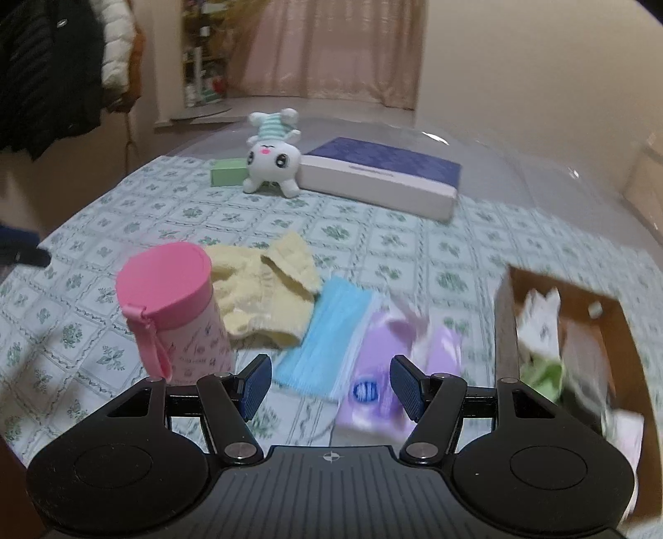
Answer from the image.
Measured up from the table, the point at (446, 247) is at 0.000 m.
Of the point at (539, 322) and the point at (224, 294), the point at (224, 294) is lower.
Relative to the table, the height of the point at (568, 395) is 0.038 m.
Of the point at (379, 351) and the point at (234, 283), the point at (379, 351) is higher.
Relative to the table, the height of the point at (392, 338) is 0.067 m.
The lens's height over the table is 0.286 m.
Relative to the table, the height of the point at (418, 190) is 0.050 m.
